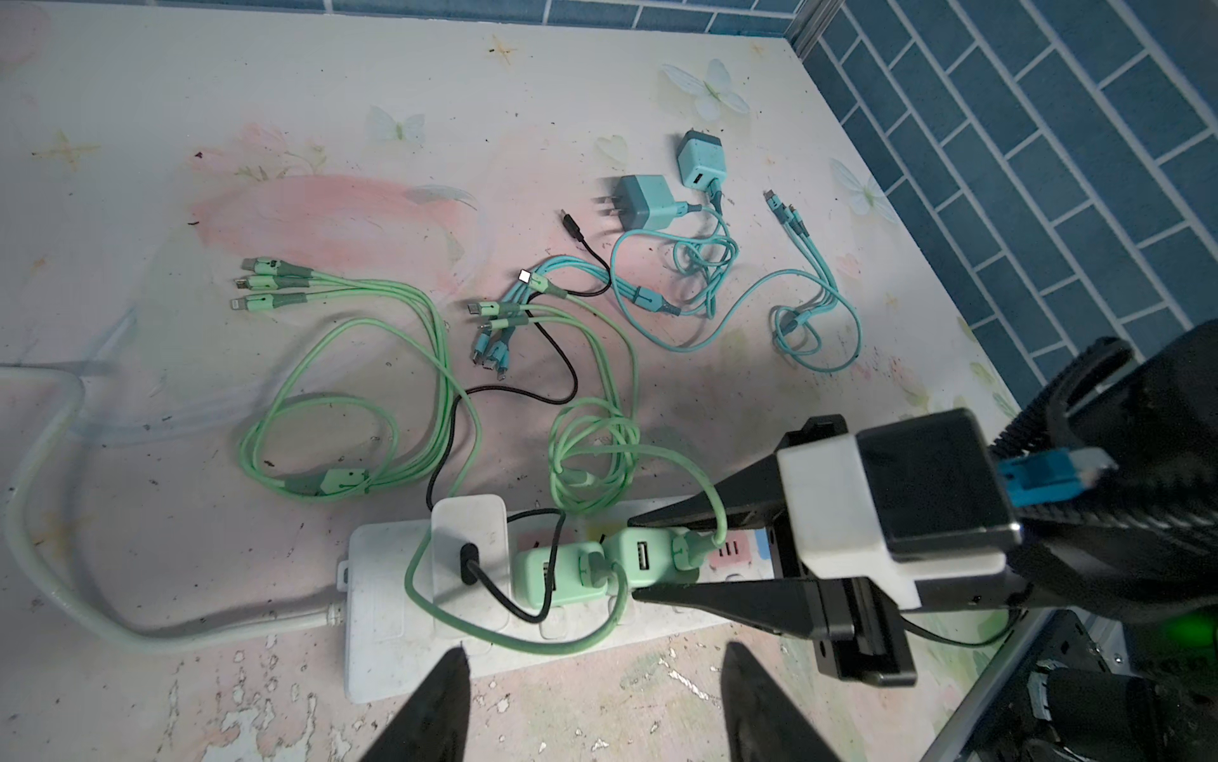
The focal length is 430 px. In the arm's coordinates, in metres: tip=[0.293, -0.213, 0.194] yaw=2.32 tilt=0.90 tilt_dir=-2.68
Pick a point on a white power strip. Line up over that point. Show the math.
White power strip: pixel (399, 644)
Spot straight below the gripper: (506, 634)
Gap right in the picture ≈ -0.042 m
Gap up in the picture ≈ -0.006 m
Picture right, in the arm's axes = (cos(yaw), sin(yaw)) = (cos(2.32), sin(2.32)) = (-0.681, 0.732)
Picture up, in the arm's axes = (-sin(yaw), cos(yaw)) = (-0.732, -0.681)
Move = gap right · picture right + gap up · picture up = -0.042 · (-0.681, 0.732) + (-0.006) · (-0.732, -0.681) = (0.033, -0.027) m
Target = tip + move = (0.293, -0.213) + (0.033, -0.027) = (0.326, -0.240) m
Length of the move = √(0.033² + (-0.027)²) = 0.043 m
Lined up before the move (within 0.02 m)? 0.043 ≥ 0.02, so no
